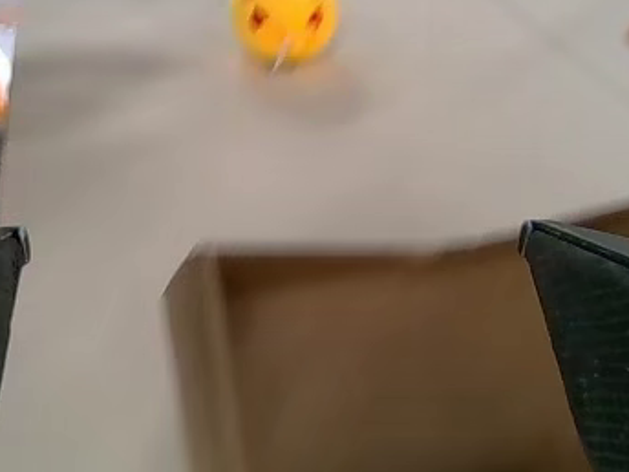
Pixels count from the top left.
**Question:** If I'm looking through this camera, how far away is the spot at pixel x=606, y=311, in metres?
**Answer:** Around 0.086 metres.

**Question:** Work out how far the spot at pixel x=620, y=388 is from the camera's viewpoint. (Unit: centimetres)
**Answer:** Around 8.3 centimetres.

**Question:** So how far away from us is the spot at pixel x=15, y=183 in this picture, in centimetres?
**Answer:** Around 35.9 centimetres.

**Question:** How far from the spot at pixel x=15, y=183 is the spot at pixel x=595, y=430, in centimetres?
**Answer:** Around 33.2 centimetres.

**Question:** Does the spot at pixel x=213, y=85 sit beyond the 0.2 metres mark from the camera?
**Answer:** Yes.

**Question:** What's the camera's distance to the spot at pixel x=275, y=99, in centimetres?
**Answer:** Around 46.0 centimetres.

